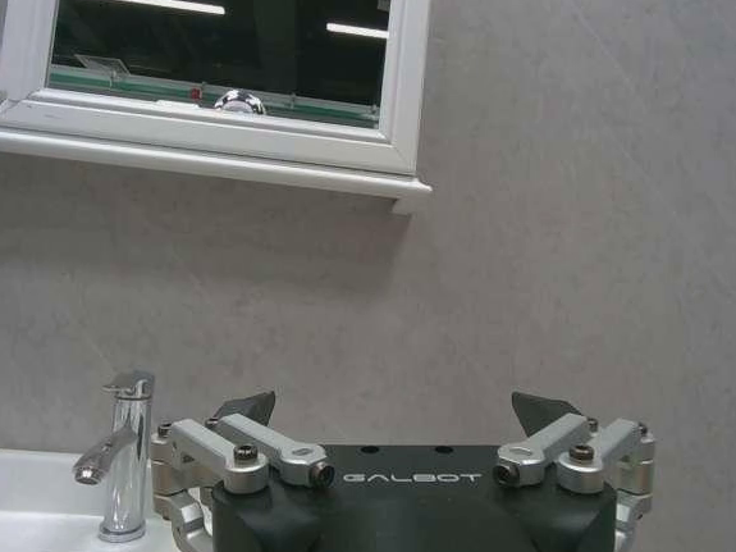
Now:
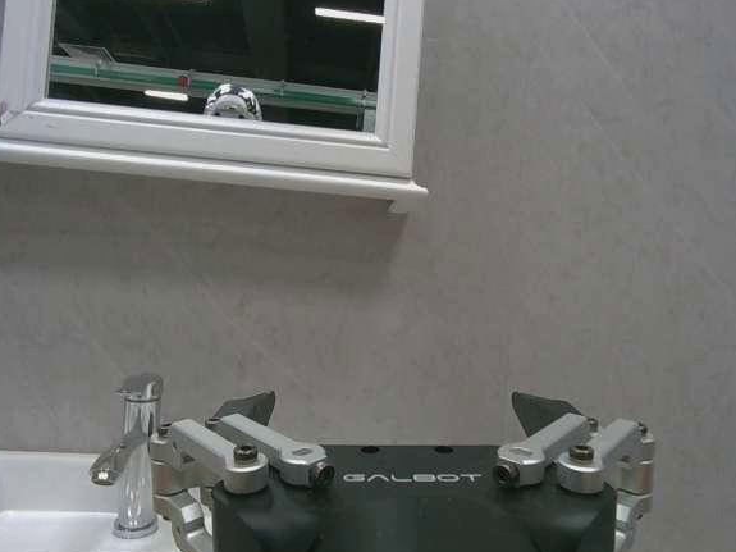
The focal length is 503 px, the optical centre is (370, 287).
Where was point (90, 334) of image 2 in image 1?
[84, 331]
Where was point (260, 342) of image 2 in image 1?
[257, 343]
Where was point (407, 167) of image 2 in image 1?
[411, 165]
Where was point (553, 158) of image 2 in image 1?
[561, 160]
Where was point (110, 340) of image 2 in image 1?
[104, 337]
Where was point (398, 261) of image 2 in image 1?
[401, 263]
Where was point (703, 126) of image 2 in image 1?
[715, 131]
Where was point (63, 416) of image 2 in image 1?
[53, 415]
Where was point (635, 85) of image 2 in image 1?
[645, 88]
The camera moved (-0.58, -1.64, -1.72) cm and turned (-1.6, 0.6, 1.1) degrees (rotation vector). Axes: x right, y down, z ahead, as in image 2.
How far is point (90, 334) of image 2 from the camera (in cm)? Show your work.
In image 1: (84, 331)
Lens distortion: small
Corrected for the turn = (84, 331) rotated by (1.6, -0.6, -1.1) degrees = (78, 323)
Shift in x = 78 - 90 = -12 px
Pixels from centre = 78 - 370 = -292 px
Depth = (focal length * move right - pixels from centre * move ahead) / shift = (503 * (-0.58) - (-292) * (-1.72)) / (-12) = (-291.74 - 502.24) / (-12) = -793.98 / (-12) = 66.2 cm
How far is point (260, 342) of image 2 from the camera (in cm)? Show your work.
In image 1: (257, 343)
Lens distortion: small
Corrected for the turn = (257, 343) rotated by (1.6, -0.6, -1.1) degrees = (253, 331)
Shift in y = 331 - 342 = -11 px
Pixels from centre = 331 - 287 = 44 px
Depth = (focal length * move down - pixels from centre * move ahead) / shift = (503 * (-1.64) - 44 * (-1.72)) / (-11) = (-824.92 - (-75.68)) / (-11) = -749.24 / (-11) = 68.1 cm
